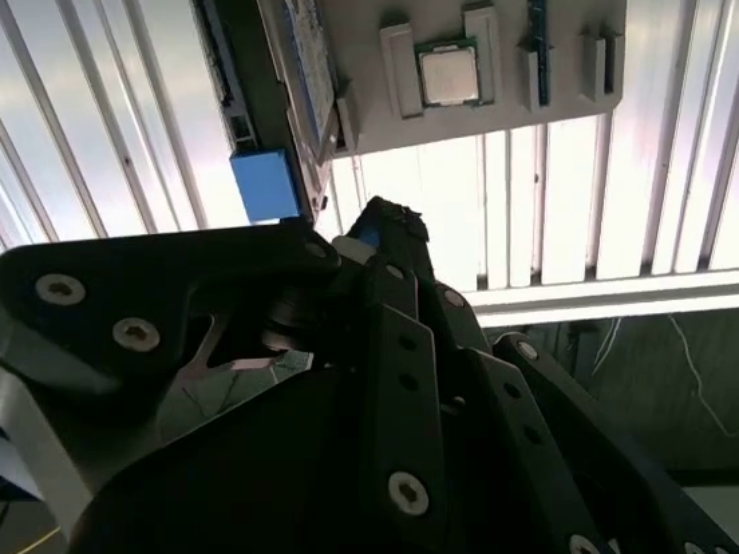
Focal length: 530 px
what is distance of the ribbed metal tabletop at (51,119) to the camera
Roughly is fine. The ribbed metal tabletop at (51,119) has a depth from the camera of 35 centimetres.
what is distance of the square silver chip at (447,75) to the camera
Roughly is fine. The square silver chip at (447,75) has a depth from the camera of 31 centimetres.
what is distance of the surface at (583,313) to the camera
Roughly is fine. The surface at (583,313) has a depth from the camera of 42 centimetres.
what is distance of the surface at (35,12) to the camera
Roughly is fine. The surface at (35,12) has a depth from the camera of 31 centimetres.
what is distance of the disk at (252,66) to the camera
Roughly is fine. The disk at (252,66) has a depth from the camera of 18 centimetres.
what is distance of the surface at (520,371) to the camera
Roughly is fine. The surface at (520,371) has a depth from the camera of 10 centimetres.
